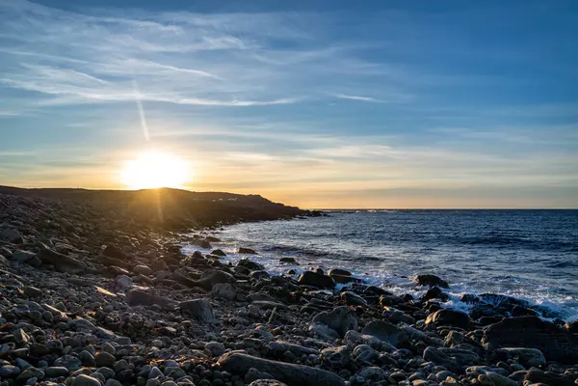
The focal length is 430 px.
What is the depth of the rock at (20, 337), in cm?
475.8
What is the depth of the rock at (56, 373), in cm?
431.2
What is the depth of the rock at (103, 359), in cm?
485.2
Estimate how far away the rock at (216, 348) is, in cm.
600.6
